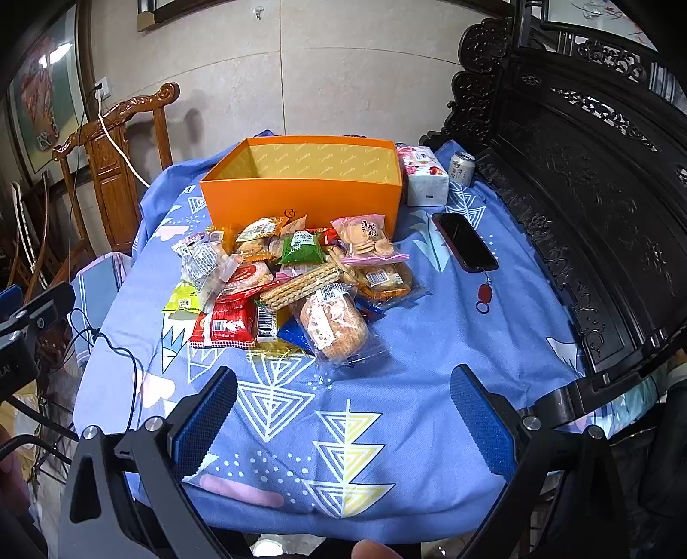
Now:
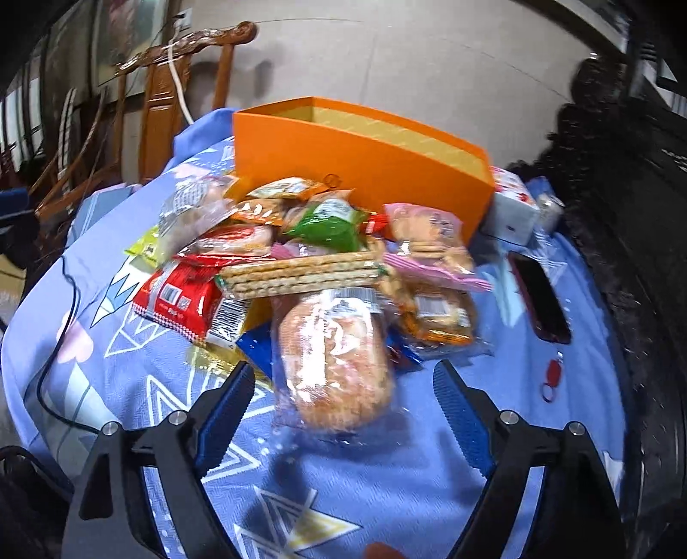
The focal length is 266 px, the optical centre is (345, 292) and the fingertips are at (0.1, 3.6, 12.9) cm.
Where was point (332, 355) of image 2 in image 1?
[332, 320]
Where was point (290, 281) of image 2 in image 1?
[298, 292]
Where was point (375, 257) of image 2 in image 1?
[335, 264]
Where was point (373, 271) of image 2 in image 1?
[337, 273]
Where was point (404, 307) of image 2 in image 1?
[360, 284]
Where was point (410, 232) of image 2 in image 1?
[351, 239]
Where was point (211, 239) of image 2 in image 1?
[233, 282]
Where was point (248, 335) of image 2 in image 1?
[282, 329]
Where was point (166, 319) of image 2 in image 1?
[222, 342]
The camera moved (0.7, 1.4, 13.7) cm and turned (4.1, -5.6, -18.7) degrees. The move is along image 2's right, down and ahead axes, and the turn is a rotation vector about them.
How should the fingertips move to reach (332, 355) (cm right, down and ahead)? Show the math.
Match in image 1: (332, 320)
Lens distortion: too large to triangulate
Estimated depth ≈ 12.6 cm
Right of the camera = (x − centre x) × depth / focal length = (332 − 345) × 12.6 / 266 = -0.6 cm
Down from the camera = (y − centre y) × depth / focal length = (355 − 292) × 12.6 / 266 = 3.0 cm
From the fingertips = (right, down, depth) − fingertips = (-0.6, 3.0, 12.6) − (0.1, 3.6, 12.9) = (-0.7, -0.6, -0.3) cm
Would closing now pinch that exact spot? yes
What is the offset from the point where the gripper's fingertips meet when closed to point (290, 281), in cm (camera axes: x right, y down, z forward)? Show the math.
Match in image 1: (298, 292)
Lens distortion: small
With the camera's turn undone = (298, 292) rotated by (-4.1, 5.6, 18.7) degrees = (323, 300)
Parallax in x = 323 − 290 = 33 px
Pixels from centre = 323 − 345 = -22 px
Depth = (focal length × move right − pixels from centre × move ahead) / parallax = (266 × 0.7 − (-22) × 13.7) / 33 = (186.2 − (-301.4)) / 33 = 487.6 / 33 = 14.8 cm
Right of the camera = (x − centre x) × depth / focal length = (290 − 345) × 14.8 / 266 = -3.1 cm
Down from the camera = (y − centre y) × depth / focal length = (281 − 292) × 14.8 / 266 = -0.6 cm
From the fingertips = (right, down, depth) − fingertips = (-3.1, -0.6, 14.8) − (0.1, 3.6, 12.9) = (-3.2, -4.2, 1.9) cm
Would closing now pinch that exact spot? no
